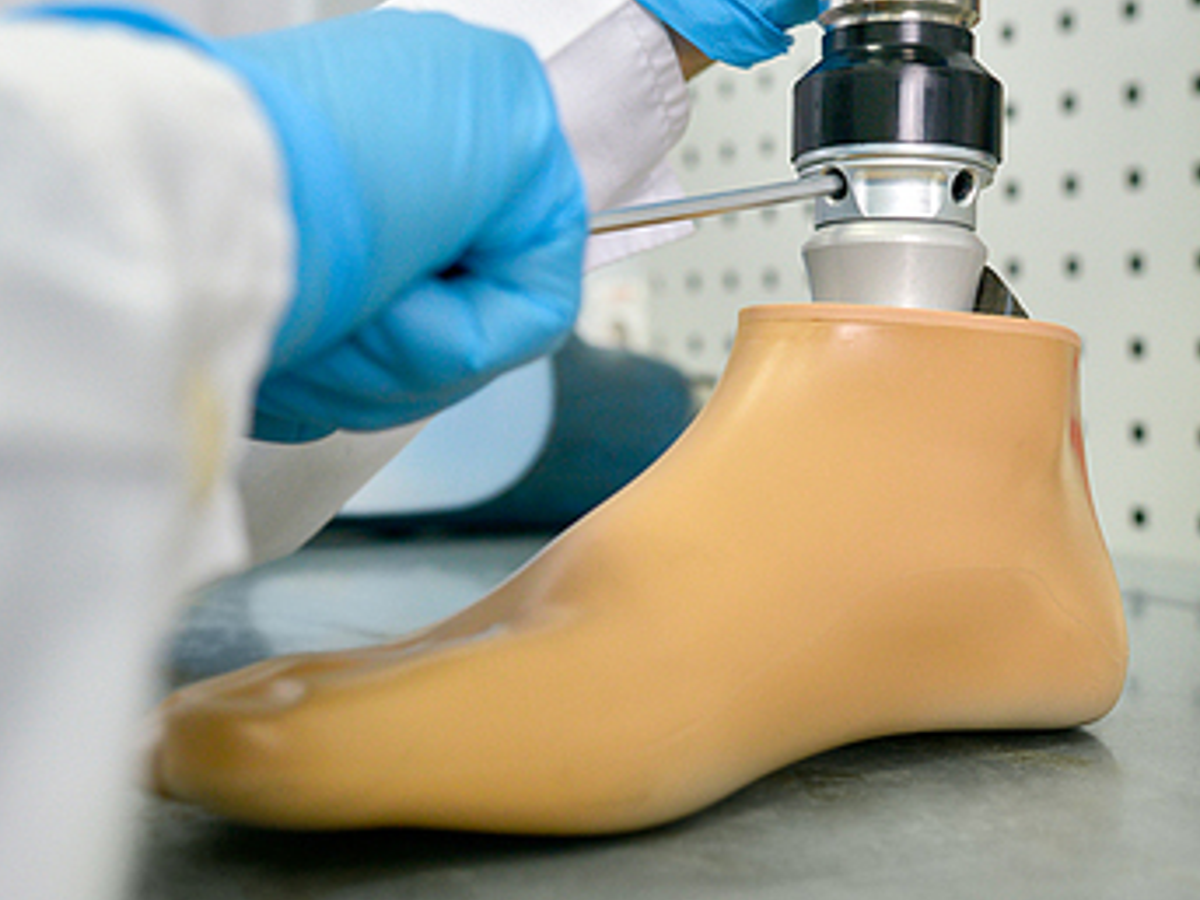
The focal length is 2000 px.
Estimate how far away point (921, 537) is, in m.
0.510
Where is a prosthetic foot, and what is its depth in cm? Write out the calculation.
Pixel: (725, 607)
Edge pixels: (180, 796), (1082, 460)
Apparent size = sqrt((1082 - 180)^2 + (796 - 460)^2) = 963 px
Physical size: about 23.8 cm
Depth = focal length * physical size / apparent size = 2000 * 23.8 / 963 = 49.4 cm
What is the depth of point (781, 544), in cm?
49.5
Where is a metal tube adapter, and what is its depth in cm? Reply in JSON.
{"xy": [893, 68], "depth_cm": 53.1}
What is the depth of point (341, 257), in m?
0.397
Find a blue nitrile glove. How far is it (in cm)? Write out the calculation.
Pixel: (404, 211)
Edge pixels: (341, 22), (467, 393)
Apparent size = sqrt((467 - 341)^2 + (393 - 22)^2) = 392 px
Physical size: about 8.5 cm
Depth = focal length * physical size / apparent size = 2000 * 8.5 / 392 = 43.4 cm
